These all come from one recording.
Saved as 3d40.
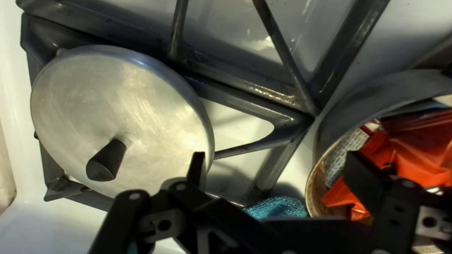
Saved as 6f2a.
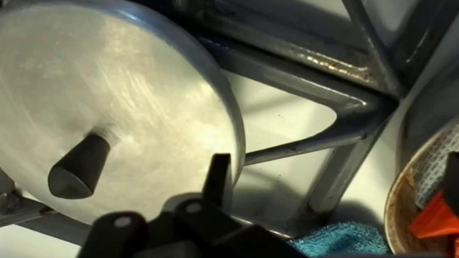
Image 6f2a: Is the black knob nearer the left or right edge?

left

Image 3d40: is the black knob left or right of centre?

left

